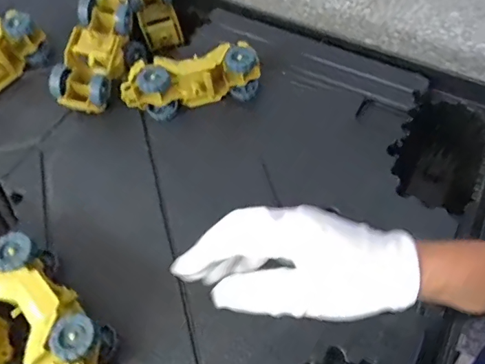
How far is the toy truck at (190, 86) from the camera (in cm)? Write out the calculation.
Opposite edges: (120, 98), (260, 64)
Real size ~ 19.2 cm
Size in pixels = sqrt((260 - 120)**2 + (98 - 64)**2) = 144 px
Focal length ~ 450 px
Depth = focal length * real size / size in pixels = 450 * 19.2 / 144 = 60.0 cm
